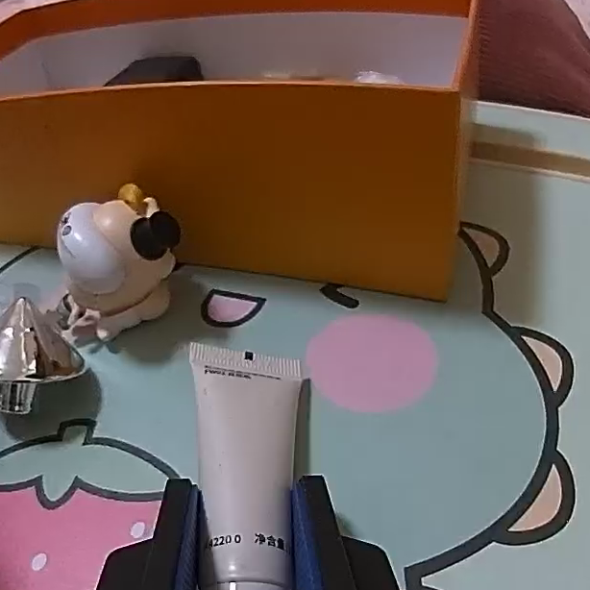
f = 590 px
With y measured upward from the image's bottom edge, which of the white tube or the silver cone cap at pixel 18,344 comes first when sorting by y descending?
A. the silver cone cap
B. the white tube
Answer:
A.
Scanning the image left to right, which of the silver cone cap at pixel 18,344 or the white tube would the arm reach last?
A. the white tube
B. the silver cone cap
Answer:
A.
